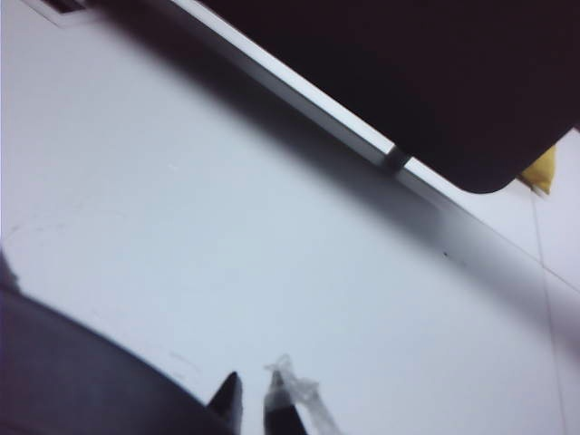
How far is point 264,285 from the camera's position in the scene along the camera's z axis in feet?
0.868

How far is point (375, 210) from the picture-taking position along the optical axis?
381 mm

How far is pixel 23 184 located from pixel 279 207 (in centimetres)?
16.7

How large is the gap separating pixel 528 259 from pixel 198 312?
15.04 inches

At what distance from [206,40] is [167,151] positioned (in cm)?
19.9

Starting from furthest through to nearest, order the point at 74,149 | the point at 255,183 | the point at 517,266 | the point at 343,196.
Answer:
the point at 517,266 > the point at 343,196 > the point at 255,183 > the point at 74,149

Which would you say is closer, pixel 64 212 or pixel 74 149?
pixel 64 212

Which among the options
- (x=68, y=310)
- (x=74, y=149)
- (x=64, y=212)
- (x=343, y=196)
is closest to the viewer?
(x=68, y=310)

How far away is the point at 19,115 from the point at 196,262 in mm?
148

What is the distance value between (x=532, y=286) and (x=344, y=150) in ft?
0.770

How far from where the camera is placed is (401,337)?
0.952ft

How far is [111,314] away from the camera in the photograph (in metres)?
0.208

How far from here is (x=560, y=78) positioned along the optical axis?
1.135 ft

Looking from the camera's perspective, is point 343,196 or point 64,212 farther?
point 343,196

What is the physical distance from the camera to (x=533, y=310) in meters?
0.391

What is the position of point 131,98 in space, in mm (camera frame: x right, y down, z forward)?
(-128, -93, 325)

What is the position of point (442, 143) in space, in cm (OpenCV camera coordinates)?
(14.7, -7.2, 41.2)

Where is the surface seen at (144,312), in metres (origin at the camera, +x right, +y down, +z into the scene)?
(-0.079, 0.050, 0.216)

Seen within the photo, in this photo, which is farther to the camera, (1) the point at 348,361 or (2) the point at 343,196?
(2) the point at 343,196

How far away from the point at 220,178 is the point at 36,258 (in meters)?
0.136

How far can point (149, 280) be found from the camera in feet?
0.752

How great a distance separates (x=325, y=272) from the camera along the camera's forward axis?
0.978ft

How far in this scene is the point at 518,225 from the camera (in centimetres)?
49.9
